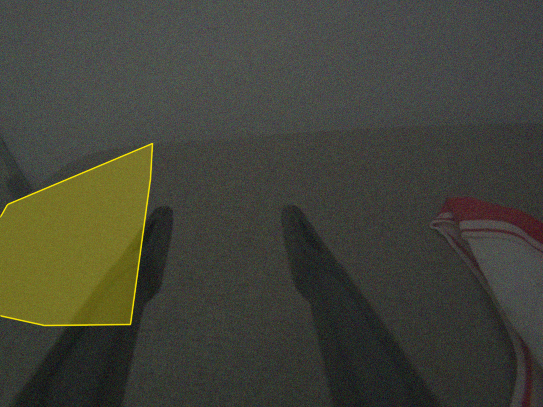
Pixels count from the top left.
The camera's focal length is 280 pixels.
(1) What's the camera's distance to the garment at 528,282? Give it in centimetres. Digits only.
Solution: 19.1
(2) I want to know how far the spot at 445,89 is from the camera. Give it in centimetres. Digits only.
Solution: 60.2
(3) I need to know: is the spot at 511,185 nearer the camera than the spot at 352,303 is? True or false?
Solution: false
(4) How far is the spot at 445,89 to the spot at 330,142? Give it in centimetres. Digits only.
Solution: 35.6
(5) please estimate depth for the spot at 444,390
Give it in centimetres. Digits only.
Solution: 16.8
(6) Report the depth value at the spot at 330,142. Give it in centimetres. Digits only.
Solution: 43.0
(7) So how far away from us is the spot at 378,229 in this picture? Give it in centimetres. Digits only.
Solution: 26.2
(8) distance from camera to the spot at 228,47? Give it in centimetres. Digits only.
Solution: 54.2
